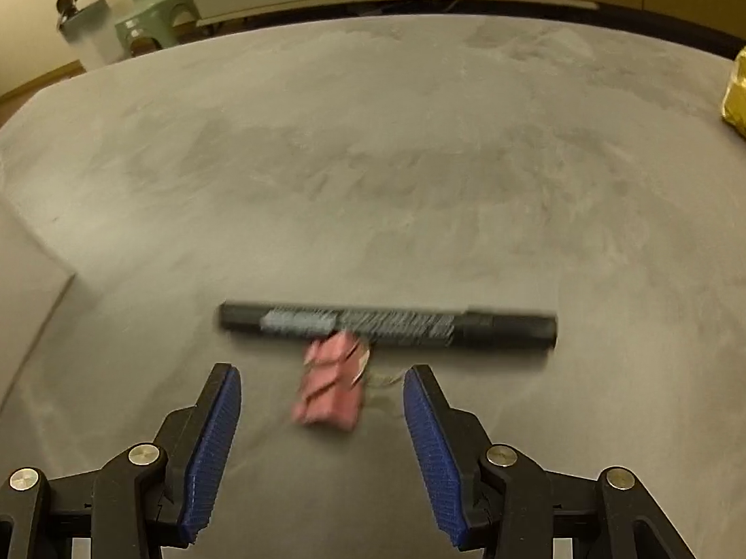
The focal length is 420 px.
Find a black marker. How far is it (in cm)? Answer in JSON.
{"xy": [387, 326], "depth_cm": 14.8}
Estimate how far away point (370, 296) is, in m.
0.173
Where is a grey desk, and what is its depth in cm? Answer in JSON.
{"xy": [392, 168], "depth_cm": 21.5}
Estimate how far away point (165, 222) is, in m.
0.245
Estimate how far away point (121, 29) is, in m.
1.632
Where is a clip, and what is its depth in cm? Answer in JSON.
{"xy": [331, 388], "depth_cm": 14.2}
